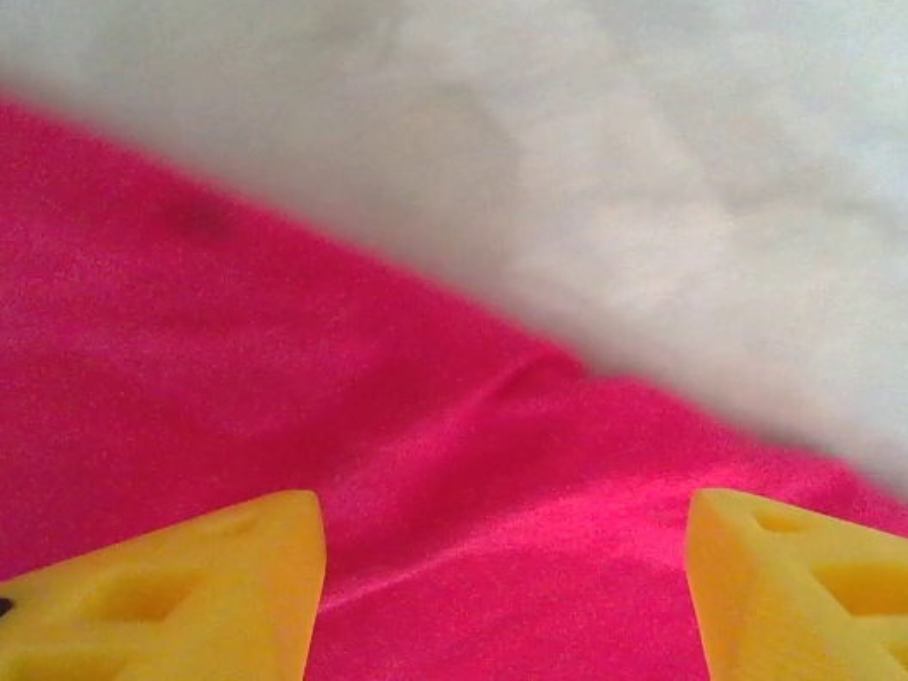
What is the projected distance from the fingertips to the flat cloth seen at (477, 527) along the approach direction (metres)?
0.030 m
